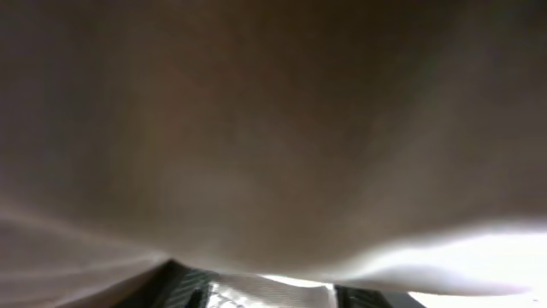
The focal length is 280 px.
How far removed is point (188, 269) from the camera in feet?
0.238

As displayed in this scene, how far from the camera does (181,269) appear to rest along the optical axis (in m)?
0.069

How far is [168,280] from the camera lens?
6.4 cm
